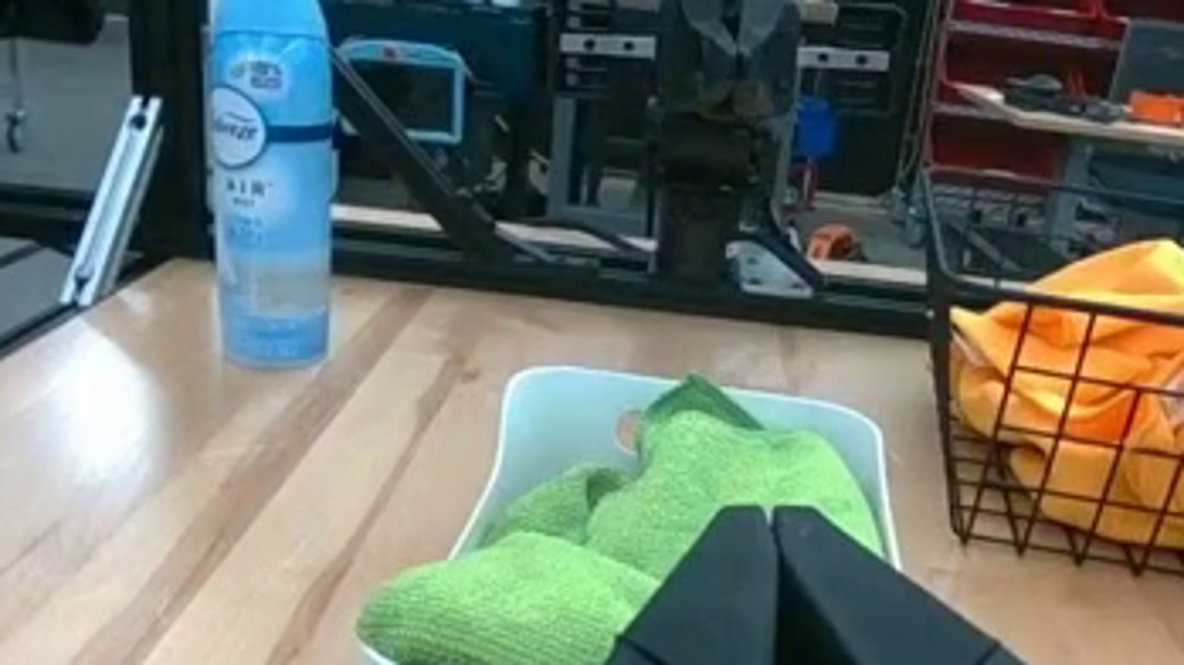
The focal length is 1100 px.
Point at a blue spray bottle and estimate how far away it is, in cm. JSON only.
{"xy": [269, 106], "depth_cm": 53.8}
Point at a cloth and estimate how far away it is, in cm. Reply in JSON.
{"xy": [1182, 435], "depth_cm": 44.3}
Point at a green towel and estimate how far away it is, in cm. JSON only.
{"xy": [503, 615], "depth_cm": 25.0}
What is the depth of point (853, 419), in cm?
39.8
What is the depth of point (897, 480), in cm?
54.3
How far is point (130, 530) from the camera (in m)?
0.429
